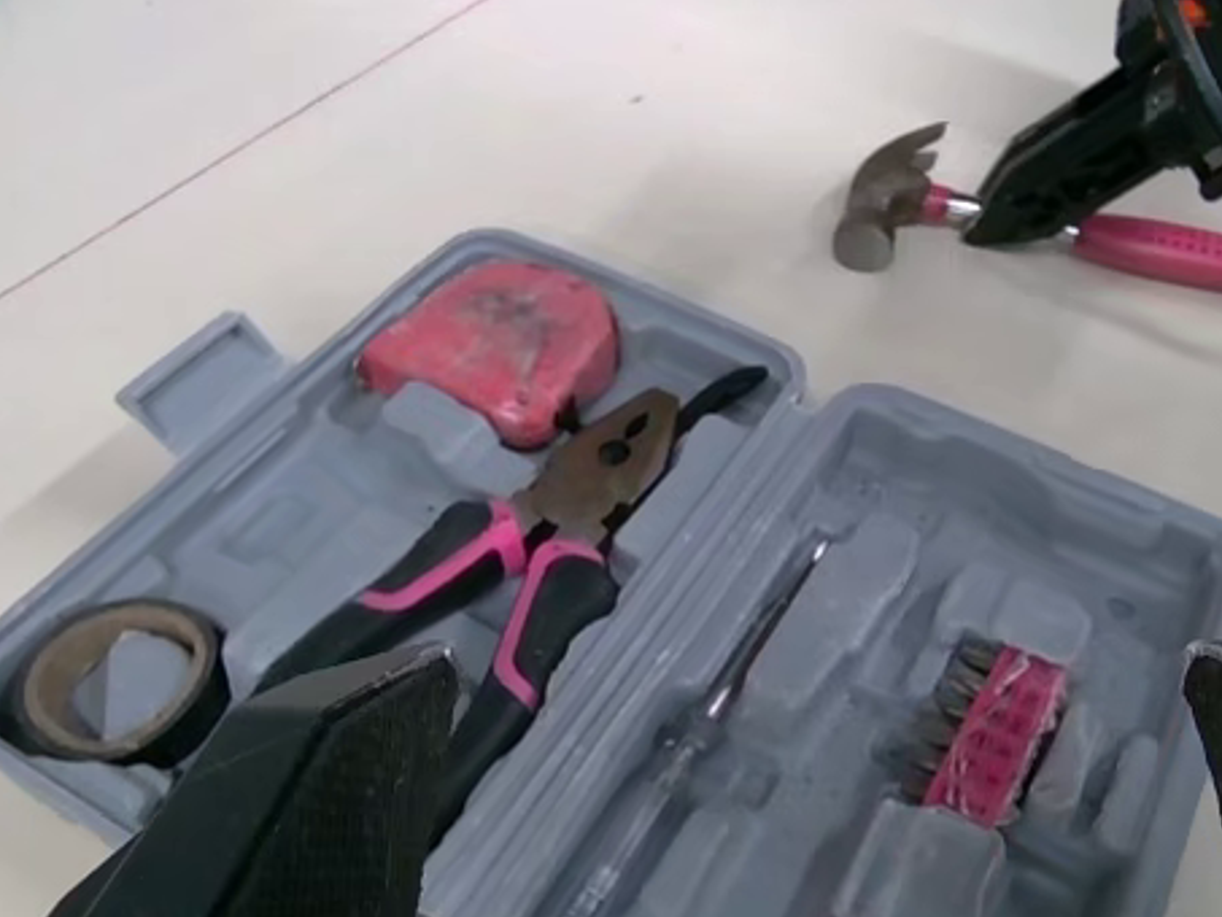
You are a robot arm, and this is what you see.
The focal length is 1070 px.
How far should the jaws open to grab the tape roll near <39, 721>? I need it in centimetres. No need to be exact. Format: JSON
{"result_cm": 5}

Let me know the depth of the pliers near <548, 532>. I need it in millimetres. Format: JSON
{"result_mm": 265}

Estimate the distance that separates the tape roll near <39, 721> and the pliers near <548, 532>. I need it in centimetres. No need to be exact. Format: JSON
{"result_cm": 12}

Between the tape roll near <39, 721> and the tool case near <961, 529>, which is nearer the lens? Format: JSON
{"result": "tape roll"}

